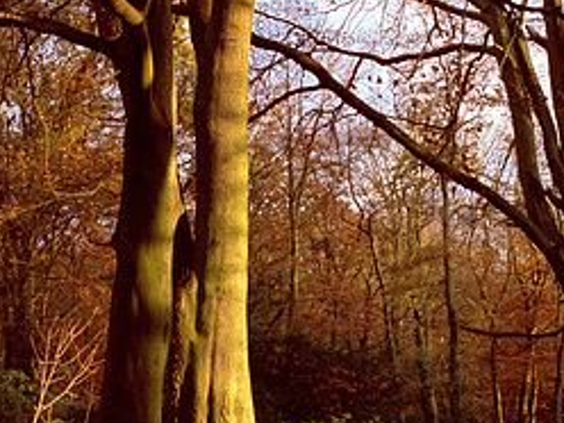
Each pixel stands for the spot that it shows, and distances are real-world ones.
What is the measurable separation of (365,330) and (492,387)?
516 cm

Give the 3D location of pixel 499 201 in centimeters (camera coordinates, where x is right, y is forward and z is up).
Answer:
(263, 1031, 13)

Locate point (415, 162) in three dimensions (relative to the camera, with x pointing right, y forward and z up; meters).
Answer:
(3.18, 20.37, 1.17)

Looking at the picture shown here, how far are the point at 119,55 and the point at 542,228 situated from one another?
7105 mm

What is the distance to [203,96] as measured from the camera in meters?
8.09

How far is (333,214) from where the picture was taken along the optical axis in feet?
77.6

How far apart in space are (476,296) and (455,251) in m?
1.97

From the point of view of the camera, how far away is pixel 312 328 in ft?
72.0

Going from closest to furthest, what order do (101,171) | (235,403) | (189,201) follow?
(235,403)
(101,171)
(189,201)

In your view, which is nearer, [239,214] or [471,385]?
[239,214]

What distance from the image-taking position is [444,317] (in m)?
24.9

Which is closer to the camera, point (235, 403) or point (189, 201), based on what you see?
point (235, 403)

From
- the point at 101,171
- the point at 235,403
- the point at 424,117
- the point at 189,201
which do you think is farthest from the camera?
the point at 189,201

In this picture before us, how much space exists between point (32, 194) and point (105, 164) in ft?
6.23

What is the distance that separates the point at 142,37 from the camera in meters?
5.97

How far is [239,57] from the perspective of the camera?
816cm

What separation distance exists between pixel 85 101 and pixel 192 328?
8531 mm

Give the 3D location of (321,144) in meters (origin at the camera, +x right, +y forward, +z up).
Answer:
(1.01, 21.59, 1.69)

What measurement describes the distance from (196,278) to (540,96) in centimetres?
641

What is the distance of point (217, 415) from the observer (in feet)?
24.1

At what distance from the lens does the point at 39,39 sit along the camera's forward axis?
14.4 meters

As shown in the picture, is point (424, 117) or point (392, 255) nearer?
point (424, 117)

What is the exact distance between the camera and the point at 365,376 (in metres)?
13.9
